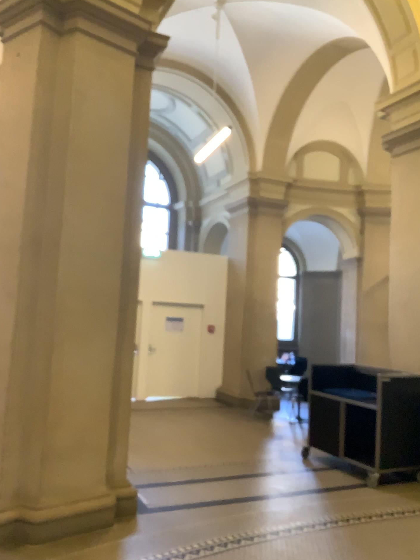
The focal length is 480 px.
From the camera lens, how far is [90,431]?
3.85 m

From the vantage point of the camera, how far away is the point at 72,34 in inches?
152

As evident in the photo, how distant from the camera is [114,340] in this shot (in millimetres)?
4008

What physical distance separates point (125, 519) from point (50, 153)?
298cm

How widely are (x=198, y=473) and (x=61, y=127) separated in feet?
11.7

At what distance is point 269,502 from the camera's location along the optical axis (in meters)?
4.39

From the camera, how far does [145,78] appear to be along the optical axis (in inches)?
174

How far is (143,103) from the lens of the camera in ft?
14.3

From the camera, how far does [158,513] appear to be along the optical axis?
4031 mm

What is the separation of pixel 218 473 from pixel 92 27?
435 cm

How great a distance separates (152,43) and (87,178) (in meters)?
1.47

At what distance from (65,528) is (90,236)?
7.33 feet

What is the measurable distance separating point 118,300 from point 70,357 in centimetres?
61

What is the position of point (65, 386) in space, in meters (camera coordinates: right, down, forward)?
(-1.12, 0.83, 3.73)

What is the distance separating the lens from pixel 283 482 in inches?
193

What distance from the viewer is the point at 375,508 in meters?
4.38

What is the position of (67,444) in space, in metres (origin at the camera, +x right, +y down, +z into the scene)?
(-1.10, 1.27, 3.72)

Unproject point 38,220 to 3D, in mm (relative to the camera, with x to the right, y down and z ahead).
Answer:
(-1346, -468, 3757)
